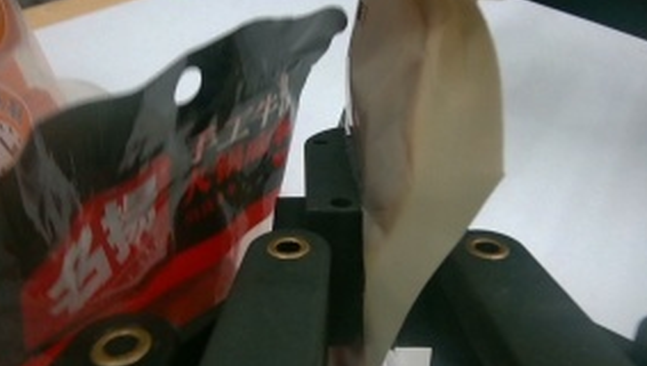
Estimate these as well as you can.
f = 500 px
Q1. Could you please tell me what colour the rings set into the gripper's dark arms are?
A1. Gold or brass

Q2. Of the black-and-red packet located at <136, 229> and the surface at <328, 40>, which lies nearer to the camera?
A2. the black-and-red packet located at <136, 229>

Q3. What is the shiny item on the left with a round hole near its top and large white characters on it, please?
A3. A plastic packet

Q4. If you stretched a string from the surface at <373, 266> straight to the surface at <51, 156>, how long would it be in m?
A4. approximately 0.053 meters

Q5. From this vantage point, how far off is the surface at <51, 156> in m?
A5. approximately 0.077 meters

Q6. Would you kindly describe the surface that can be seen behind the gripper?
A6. It is a plain white surface, with a strip of light brown at its far edge.

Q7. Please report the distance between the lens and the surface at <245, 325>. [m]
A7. approximately 0.061 meters

